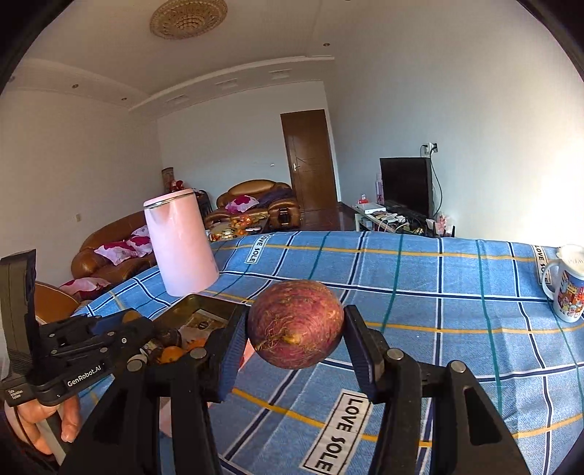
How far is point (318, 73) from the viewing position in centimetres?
320.3

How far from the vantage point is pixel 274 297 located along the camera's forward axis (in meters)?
0.10

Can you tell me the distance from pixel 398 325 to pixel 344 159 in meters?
3.84

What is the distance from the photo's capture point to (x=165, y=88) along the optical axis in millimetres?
2616

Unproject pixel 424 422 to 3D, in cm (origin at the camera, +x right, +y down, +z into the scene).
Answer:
(11.8, 15.5, 13.3)

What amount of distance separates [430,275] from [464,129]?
4.252ft

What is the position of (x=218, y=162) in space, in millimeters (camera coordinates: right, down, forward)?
(-1487, -1743, 3941)

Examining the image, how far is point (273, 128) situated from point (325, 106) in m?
1.16

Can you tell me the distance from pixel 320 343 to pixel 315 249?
362 millimetres

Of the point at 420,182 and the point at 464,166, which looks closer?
the point at 464,166

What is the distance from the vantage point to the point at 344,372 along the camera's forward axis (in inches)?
8.50

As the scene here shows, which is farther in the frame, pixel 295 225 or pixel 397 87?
pixel 295 225

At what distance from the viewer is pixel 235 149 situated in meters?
3.90

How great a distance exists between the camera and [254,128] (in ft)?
12.47

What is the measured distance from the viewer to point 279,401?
0.632ft

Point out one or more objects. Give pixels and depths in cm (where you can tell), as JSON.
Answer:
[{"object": "printed mug", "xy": [566, 283]}, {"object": "tin", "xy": [204, 305], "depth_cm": 34.9}, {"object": "round purple-red passion fruit", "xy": [296, 329], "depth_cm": 8.9}, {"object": "table", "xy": [438, 292], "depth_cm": 29.6}]

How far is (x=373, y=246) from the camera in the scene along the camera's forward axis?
399 millimetres

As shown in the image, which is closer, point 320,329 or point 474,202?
point 320,329
